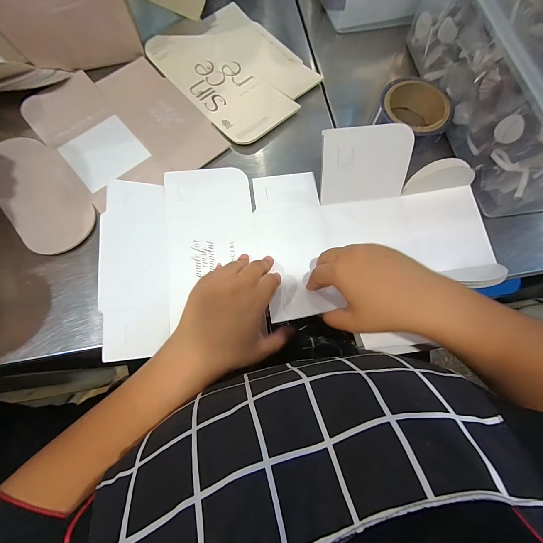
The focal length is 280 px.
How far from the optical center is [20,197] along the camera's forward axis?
358 millimetres

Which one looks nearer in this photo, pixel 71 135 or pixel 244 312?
pixel 244 312

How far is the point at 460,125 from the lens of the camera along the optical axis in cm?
37.2

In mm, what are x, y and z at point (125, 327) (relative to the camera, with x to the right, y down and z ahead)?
(-155, 60, 297)

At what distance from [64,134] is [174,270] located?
266 mm

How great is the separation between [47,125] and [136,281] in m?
0.282

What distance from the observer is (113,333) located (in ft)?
0.946

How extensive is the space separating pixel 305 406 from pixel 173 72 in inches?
19.34

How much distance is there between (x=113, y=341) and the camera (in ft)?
0.940

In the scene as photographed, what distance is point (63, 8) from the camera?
0.346 metres

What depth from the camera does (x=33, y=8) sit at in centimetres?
33.9

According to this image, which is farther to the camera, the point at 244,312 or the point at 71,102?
the point at 71,102

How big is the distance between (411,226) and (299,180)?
0.159 metres

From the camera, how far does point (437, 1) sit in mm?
382

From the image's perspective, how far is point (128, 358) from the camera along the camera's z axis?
29.1cm

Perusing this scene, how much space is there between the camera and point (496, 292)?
0.883 m

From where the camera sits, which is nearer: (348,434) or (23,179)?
(348,434)

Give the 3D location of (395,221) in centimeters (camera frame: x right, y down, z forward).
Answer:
(16.3, -6.6, 36.5)

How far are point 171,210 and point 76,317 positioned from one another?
0.190m

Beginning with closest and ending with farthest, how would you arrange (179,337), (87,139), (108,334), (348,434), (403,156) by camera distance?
(348,434), (179,337), (108,334), (403,156), (87,139)

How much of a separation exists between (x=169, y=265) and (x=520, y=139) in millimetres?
435

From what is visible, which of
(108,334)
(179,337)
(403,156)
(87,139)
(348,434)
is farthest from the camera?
(87,139)

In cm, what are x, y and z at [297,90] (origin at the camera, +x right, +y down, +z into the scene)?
(3.8, -26.6, 40.8)
